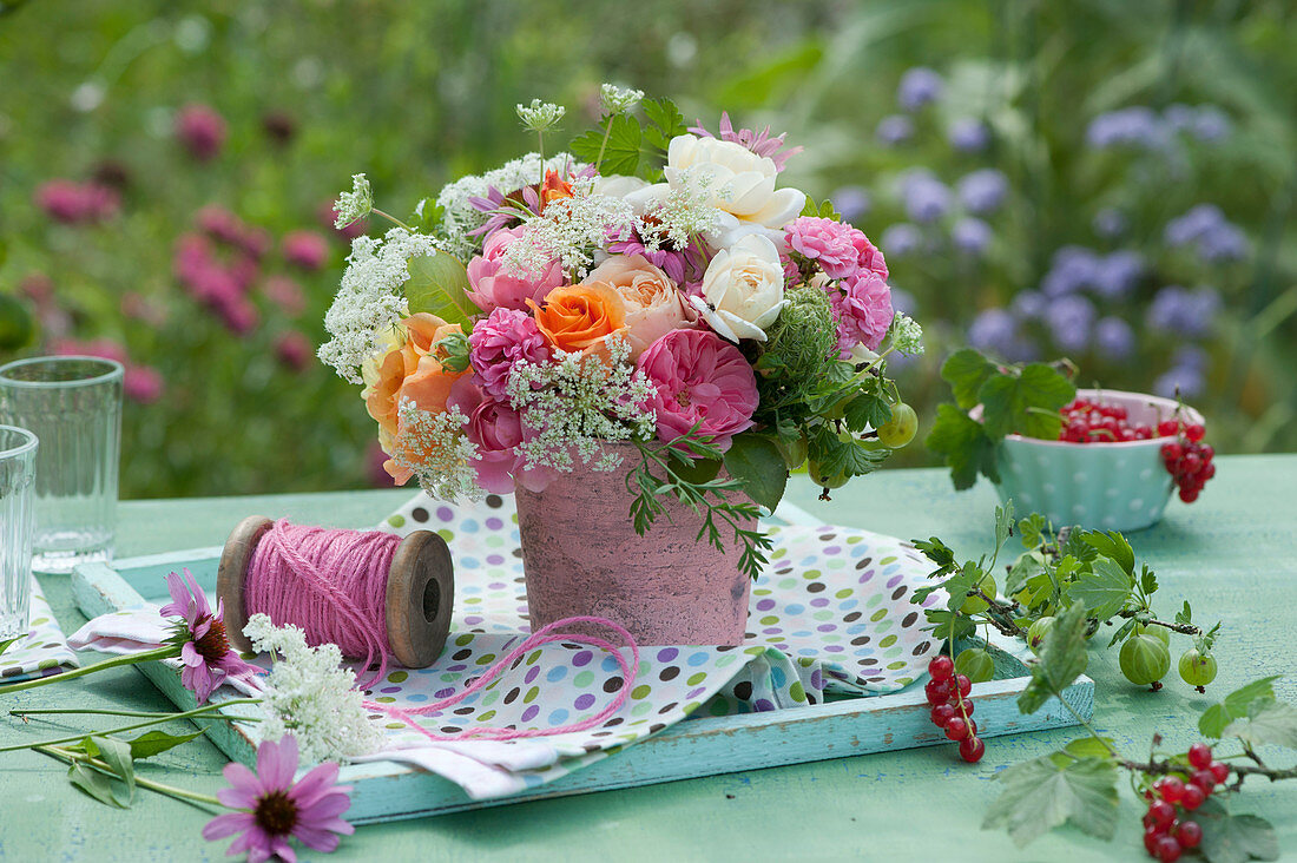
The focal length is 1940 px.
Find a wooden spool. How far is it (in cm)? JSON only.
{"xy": [403, 591], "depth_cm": 89.7}
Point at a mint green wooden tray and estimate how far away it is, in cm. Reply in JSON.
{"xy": [639, 757], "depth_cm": 83.0}
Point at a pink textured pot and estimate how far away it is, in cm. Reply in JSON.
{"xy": [625, 565], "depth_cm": 90.2}
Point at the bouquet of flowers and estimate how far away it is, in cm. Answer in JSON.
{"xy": [625, 323], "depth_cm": 84.6}
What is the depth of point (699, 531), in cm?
88.9
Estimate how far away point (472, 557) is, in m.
1.09
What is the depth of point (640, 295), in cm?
85.7
